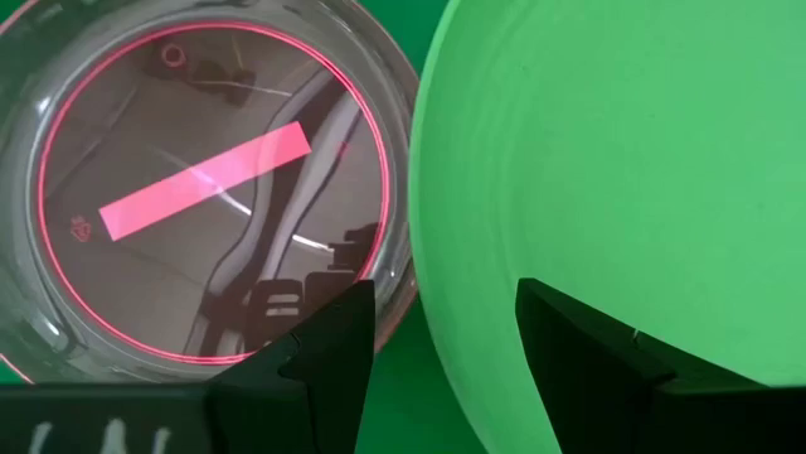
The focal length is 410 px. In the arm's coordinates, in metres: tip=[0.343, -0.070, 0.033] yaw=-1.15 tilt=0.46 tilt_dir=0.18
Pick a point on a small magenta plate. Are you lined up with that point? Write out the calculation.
Small magenta plate: at (203, 189)
Where the gripper would land: (435, 298)
Gap right in the picture ≈ -0.075 m
Gap up in the picture ≈ 0.036 m
Picture right, in the arm's axes = (cos(yaw), sin(yaw)) = (cos(-1.15), sin(-1.15)) = (0.408, -0.913)
Picture up, in the arm's axes = (-sin(yaw), cos(yaw)) = (0.913, 0.408)
Move = gap right × picture right + gap up × picture up = -0.075 × (0.408, -0.913) + 0.036 × (0.913, 0.408) = (0.002, 0.083) m
New position = tip + move = (0.343, -0.070) + (0.002, 0.083) = (0.345, 0.013) m
Distance to move = √(0.002² + 0.083²) = 0.083 m
Lined up (within 0.02 m)? 0.083 ≥ 0.02, so no
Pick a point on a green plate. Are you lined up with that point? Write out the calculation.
Green plate: at (605, 165)
Where the gripper would land: (435, 298)
Gap right in the picture ≈ 0.063 m
Gap up in the picture ≈ 0.044 m
Picture right, in the arm's axes = (cos(yaw), sin(yaw)) = (cos(-1.15), sin(-1.15)) = (0.408, -0.913)
Picture up, in the arm's axes = (-sin(yaw), cos(yaw)) = (0.913, 0.408)
Move = gap right × picture right + gap up × picture up = 0.063 × (0.408, -0.913) + 0.044 × (0.913, 0.408) = (0.066, -0.040) m
New position = tip + move = (0.343, -0.070) + (0.066, -0.040) = (0.409, -0.110) m
Distance to move = √(0.066² + (-0.040)²) = 0.077 m
Lined up (within 0.02 m)? 0.077 ≥ 0.02, so no
